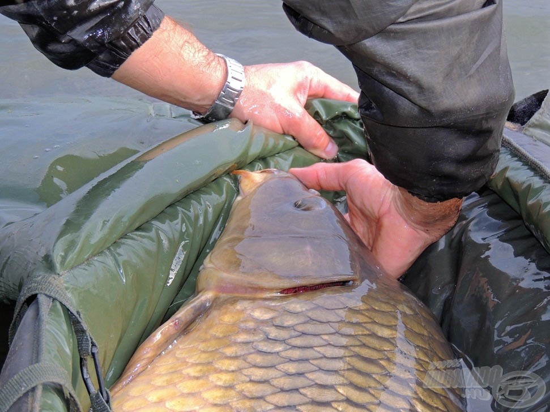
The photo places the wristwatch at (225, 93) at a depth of eighty-nine centimetres.
